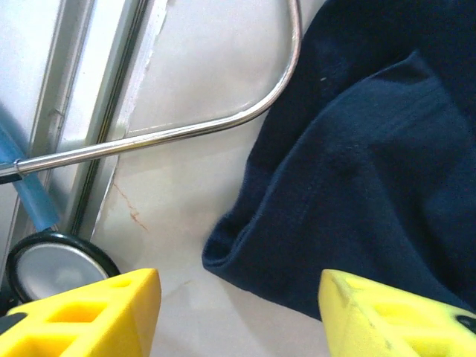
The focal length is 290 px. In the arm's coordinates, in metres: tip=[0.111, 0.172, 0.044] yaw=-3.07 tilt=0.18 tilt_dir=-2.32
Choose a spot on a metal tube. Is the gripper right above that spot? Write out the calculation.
Metal tube: pixel (22, 167)
Where the gripper would land: (232, 241)
Offset right in the picture ≈ -0.073 m
Offset up in the picture ≈ 0.033 m
Picture right, in the arm's axes = (cos(yaw), sin(yaw)) = (cos(-3.07), sin(-3.07)) = (-0.997, -0.072)
Picture up, in the arm's axes = (-sin(yaw), cos(yaw)) = (0.072, -0.997)
Move = offset right · picture right + offset up · picture up = -0.073 · (-0.997, -0.072) + 0.033 · (0.072, -0.997) = (0.075, -0.028) m
Goal = tip + move = (0.111, 0.172) + (0.075, -0.028) = (0.186, 0.144) m
Length of the move = √(0.075² + (-0.028)²) = 0.080 m
Lined up (within 0.02 m)? 0.080 ≥ 0.02, so no
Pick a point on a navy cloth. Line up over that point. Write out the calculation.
Navy cloth: pixel (359, 186)
Where the gripper would land: (232, 241)
Offset right in the picture ≈ 0.054 m
Offset up in the picture ≈ 0.020 m
Picture right, in the arm's axes = (cos(yaw), sin(yaw)) = (cos(-3.07), sin(-3.07)) = (-0.997, -0.072)
Picture up, in the arm's axes = (-sin(yaw), cos(yaw)) = (0.072, -0.997)
Move = offset right · picture right + offset up · picture up = 0.054 · (-0.997, -0.072) + 0.020 · (0.072, -0.997) = (-0.052, -0.024) m
Goal = tip + move = (0.111, 0.172) + (-0.052, -0.024) = (0.059, 0.148) m
Length of the move = √((-0.052)² + (-0.024)²) = 0.057 m
Already lined up (within 0.02 m)? 0.057 ≥ 0.02, so no
